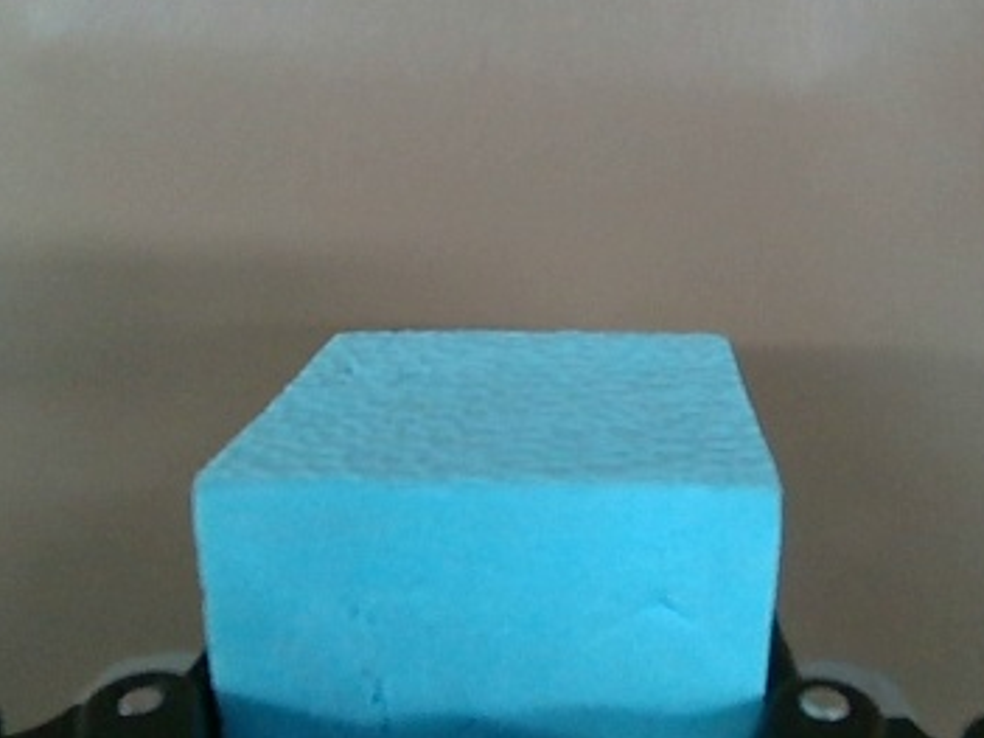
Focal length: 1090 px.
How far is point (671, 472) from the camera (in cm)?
10.8
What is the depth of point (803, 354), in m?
0.25
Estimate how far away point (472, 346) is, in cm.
15.3
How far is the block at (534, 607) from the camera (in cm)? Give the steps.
Physical size ≈ 5.7 cm
Opposite edges: (206, 607), (772, 607)
Size in pixels = 772 - 206 = 566 px
Distance from the camera = focal length × physical size / size in pixels = 1090 × 5.7 / 566 = 11.0 cm
